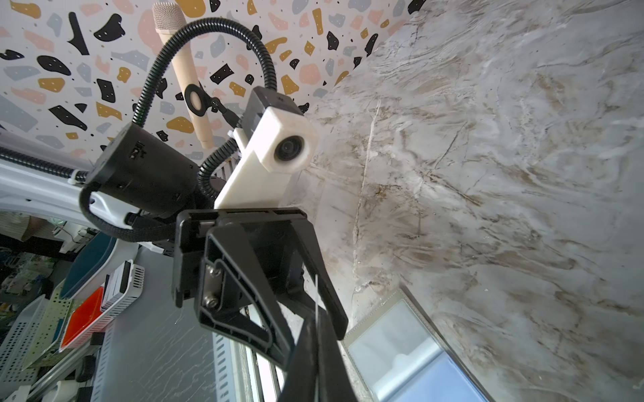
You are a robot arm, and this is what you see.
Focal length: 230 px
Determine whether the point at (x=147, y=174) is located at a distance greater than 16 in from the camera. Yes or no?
No.

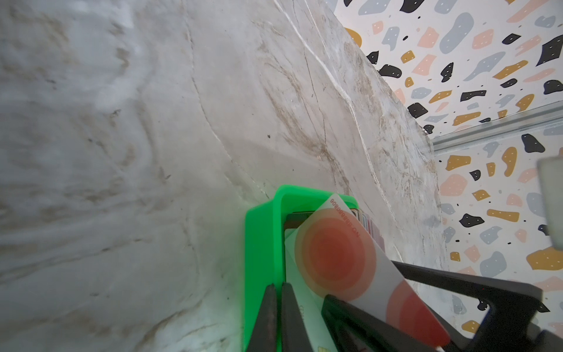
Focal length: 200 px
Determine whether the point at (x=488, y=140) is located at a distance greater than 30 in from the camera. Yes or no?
No.

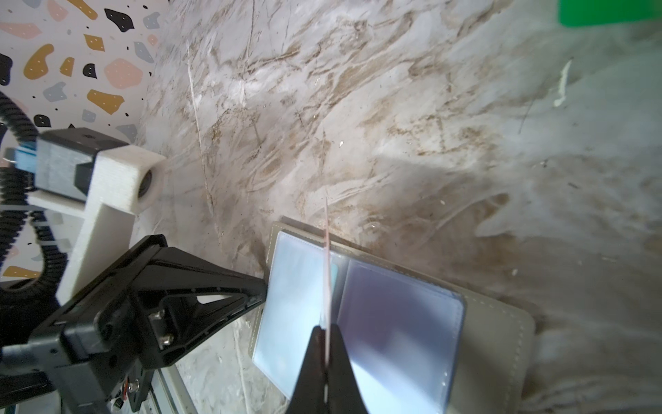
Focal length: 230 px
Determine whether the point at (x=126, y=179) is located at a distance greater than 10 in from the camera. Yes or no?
No.

